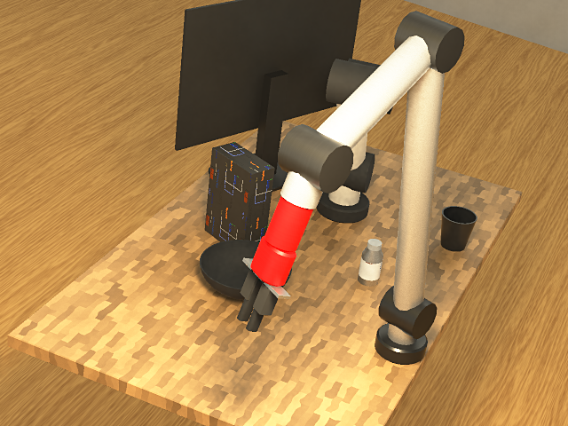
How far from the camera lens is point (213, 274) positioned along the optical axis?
2.320 metres

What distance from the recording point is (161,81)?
192.33 inches

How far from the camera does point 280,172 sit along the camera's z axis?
9.062 ft

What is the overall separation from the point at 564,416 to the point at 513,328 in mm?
422

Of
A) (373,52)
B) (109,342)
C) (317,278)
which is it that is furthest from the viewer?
(373,52)

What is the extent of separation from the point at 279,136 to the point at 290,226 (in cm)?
106.1

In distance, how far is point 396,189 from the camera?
2.776 m

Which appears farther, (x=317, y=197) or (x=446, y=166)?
(x=446, y=166)

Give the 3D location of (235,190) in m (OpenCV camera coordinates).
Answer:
(-0.104, -0.049, 2.367)

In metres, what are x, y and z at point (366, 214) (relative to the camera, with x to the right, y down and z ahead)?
(0.198, 0.003, 2.628)

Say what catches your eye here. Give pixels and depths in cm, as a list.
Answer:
- box [238,194]: 236.4 cm
- cup [456,227]: 250.0 cm

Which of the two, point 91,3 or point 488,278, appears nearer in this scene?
point 488,278

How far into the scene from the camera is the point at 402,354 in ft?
6.988

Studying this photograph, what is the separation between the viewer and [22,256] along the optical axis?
3559 mm

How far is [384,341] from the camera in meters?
2.148

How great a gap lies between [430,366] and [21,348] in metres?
1.539

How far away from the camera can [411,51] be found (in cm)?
173.5

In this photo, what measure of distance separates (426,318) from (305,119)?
105.07 inches
